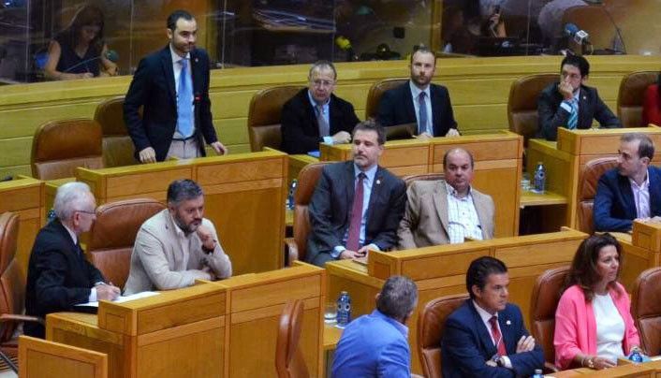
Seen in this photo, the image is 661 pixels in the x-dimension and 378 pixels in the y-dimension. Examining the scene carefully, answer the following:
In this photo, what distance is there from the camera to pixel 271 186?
12850 mm

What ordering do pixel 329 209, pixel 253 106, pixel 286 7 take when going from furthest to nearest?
1. pixel 286 7
2. pixel 253 106
3. pixel 329 209

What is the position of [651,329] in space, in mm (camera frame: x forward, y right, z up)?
(10715, 1378, -605)

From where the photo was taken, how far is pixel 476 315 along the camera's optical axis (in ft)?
31.5

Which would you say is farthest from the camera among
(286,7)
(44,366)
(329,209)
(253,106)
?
(286,7)

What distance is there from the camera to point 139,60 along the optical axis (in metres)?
15.5

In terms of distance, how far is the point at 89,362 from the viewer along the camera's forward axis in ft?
28.2

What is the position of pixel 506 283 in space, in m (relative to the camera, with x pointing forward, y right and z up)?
(9.73, 0.69, -0.37)

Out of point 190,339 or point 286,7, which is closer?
point 190,339

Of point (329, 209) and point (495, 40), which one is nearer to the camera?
point (329, 209)

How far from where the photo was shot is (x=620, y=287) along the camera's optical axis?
10.5 metres

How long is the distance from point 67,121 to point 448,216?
2.19 meters

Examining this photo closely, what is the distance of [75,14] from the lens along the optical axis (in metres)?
14.9

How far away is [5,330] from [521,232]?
5.58m

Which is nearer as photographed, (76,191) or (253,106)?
(76,191)

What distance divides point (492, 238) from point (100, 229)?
98.4 inches

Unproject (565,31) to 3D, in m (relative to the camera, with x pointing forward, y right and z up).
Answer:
(18.38, 1.73, 1.16)

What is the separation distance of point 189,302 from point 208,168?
313 centimetres

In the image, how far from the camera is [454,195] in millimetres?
12090

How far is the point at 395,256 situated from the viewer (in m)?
10.5

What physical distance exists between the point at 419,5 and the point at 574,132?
13.1 ft

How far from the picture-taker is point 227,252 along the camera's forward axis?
41.4 ft

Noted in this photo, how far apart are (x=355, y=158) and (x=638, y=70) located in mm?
6197
